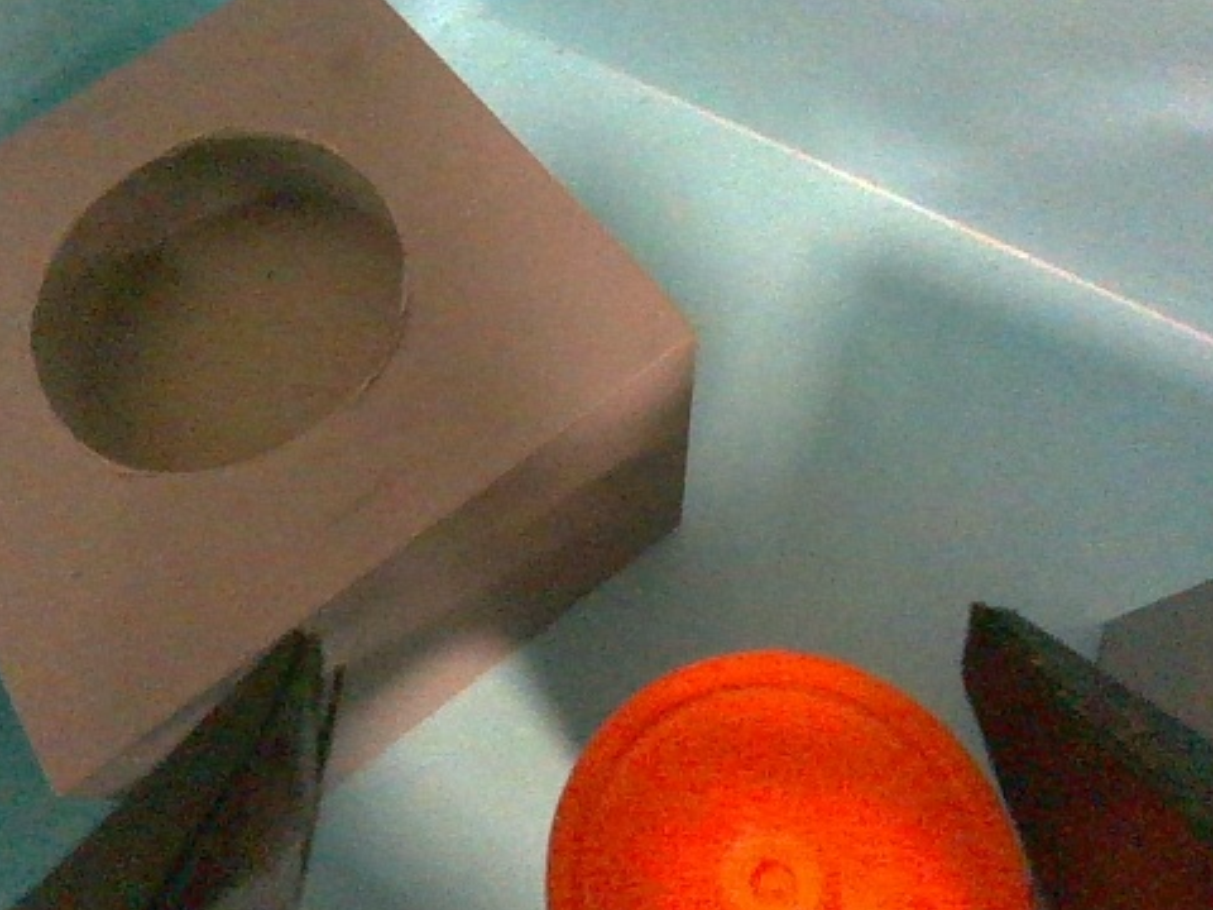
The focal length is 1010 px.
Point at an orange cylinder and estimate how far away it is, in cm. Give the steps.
Pixel: (779, 832)
Edge pixels: (552, 830), (1012, 830)
Size in the image = 1012 − 552 = 460 px
Physical size ≈ 4.2 cm
Distance from the camera = focal length × physical size ÷ size in the image = 1010 × 4.2 ÷ 460 = 9.2 cm
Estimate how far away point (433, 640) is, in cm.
14.7
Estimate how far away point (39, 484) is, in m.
0.119
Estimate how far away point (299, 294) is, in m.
0.139
